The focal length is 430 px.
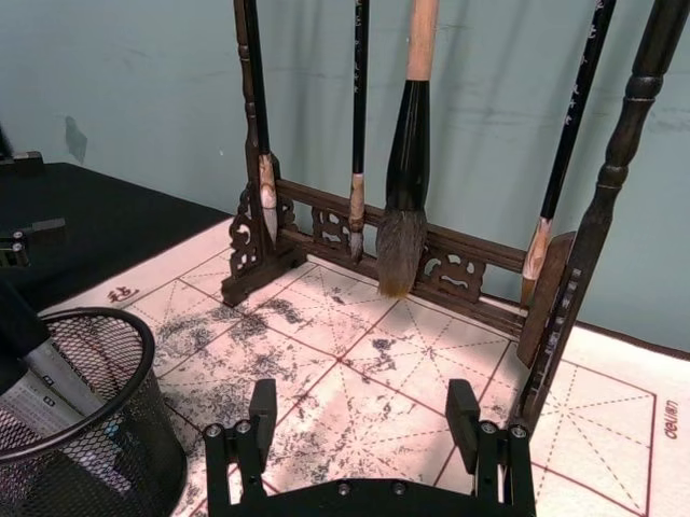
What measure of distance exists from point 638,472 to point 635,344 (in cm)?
12.3

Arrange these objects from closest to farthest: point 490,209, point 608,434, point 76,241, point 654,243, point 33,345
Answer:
point 33,345 < point 608,434 < point 654,243 < point 490,209 < point 76,241

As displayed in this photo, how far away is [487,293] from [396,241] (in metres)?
0.17

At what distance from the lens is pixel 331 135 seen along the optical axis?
1.427 feet

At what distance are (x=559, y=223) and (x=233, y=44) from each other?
0.37m

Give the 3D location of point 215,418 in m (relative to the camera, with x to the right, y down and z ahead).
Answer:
(-0.085, 0.108, 0.284)

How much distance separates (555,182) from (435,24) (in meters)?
0.10

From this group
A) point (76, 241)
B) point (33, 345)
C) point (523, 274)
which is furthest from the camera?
point (76, 241)

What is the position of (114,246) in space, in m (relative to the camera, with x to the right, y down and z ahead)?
(-0.260, -0.014, 0.483)

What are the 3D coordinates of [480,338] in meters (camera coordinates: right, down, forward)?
(0.113, 0.066, 0.348)

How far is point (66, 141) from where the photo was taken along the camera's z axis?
28.32 inches

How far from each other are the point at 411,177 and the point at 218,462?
0.19 meters

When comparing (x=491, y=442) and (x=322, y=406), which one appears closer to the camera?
(x=491, y=442)

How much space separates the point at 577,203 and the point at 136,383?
333 mm

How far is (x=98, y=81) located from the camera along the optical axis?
0.60 meters

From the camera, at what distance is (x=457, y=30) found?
32.9 centimetres

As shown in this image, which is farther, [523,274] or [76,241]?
[76,241]

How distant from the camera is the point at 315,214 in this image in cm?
34.9

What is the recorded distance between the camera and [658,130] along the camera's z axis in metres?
0.29

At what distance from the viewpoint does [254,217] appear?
37.8 cm

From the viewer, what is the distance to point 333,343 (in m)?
0.35

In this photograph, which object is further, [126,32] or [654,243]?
[126,32]

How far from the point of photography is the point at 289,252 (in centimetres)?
42.4
